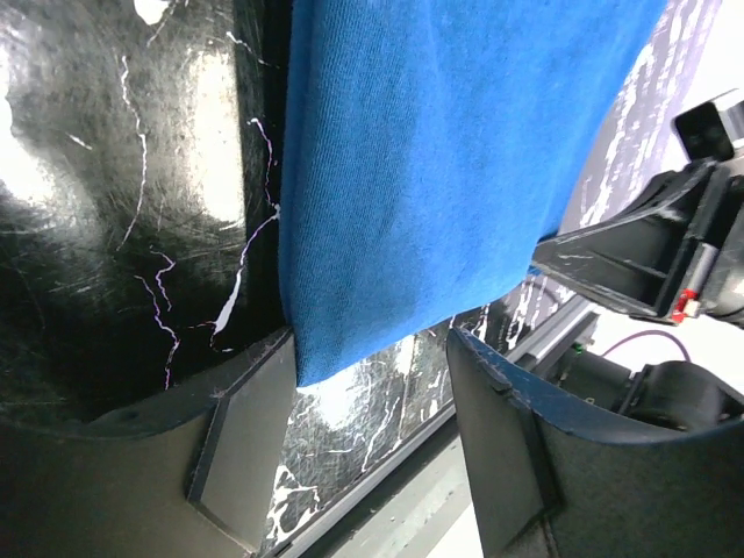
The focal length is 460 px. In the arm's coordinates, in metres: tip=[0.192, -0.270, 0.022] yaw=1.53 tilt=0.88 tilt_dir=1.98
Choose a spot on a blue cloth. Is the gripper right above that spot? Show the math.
Blue cloth: at (445, 116)
Spot straight below the gripper: (346, 329)
Gap right in the picture ~ 0.045 m
Gap up in the picture ~ 0.064 m
Picture right, in the arm's axes = (cos(yaw), sin(yaw)) = (cos(1.53), sin(1.53)) = (0.041, 0.999)
Picture up, in the arm's axes = (-sin(yaw), cos(yaw)) = (-0.999, 0.041)
Move = gap right * picture right + gap up * picture up = 0.045 * (0.041, 0.999) + 0.064 * (-0.999, 0.041) = (-0.062, 0.048) m
Target = tip + move = (0.192, -0.270) + (-0.062, 0.048) = (0.130, -0.222) m
Length of the move = sqrt((-0.062)**2 + 0.048**2) = 0.078 m
Lined up (within 0.02 m)? 0.078 >= 0.02, so no
